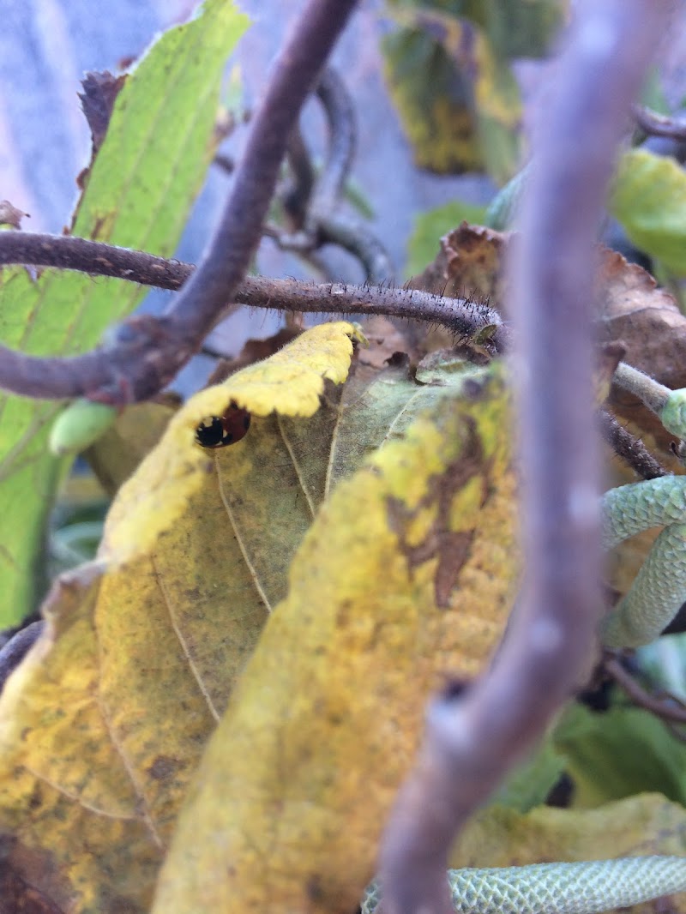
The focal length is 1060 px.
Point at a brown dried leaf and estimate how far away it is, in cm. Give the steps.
Position in the image: (467, 265)
Edge pixels: (416, 288), (508, 237)
Size in the image = sqrt((508 - 416)^2 + (288 - 237)^2) = 105 px
Actual size ≈ 1.2 cm
Distance from the camera = focal length * actual size / size in the image = 1060 * 1.2 / 105 = 12.1 cm
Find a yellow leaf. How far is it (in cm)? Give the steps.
Position in the image: (195, 462)
Edge pixels: (99, 554), (351, 323)
Size in the image = sqrt((351 - 99)^2 + (554 - 323)^2) = 342 px
Actual size ≈ 2.5 cm
Distance from the camera = focal length * actual size / size in the image = 1060 * 2.5 / 342 = 7.7 cm
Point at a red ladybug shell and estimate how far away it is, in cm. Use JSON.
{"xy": [223, 428], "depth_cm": 9.0}
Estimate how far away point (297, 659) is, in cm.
7.2
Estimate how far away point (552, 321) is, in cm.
5.4
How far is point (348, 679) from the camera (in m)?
0.07
